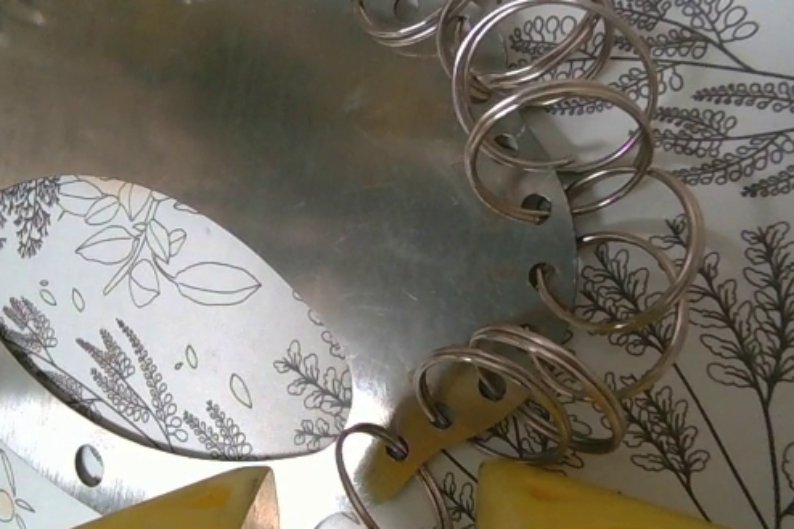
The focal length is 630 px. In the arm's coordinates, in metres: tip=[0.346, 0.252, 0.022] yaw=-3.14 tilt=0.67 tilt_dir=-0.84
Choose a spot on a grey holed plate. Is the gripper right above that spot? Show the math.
Grey holed plate: pixel (230, 89)
Going straight down, the gripper lands at: (400, 477)
Offset right in the image ≈ -0.031 m
Offset up in the image ≈ 0.067 m
Image right, in the arm's axes = (cos(yaw), sin(yaw)) = (cos(-3.14), sin(-3.14)) = (-1.000, -0.002)
Image up, in the arm's axes = (-sin(yaw), cos(yaw)) = (0.002, -1.000)
Move = offset right × image right + offset up × image up = -0.031 × (-1.000, -0.002) + 0.067 × (0.002, -1.000) = (0.031, -0.067) m
New position = tip + move = (0.346, 0.252) + (0.031, -0.067) = (0.377, 0.185) m
Length of the move = √(0.031² + (-0.067)²) = 0.074 m
Lined up (within 0.02 m)? 0.074 ≥ 0.02, so no
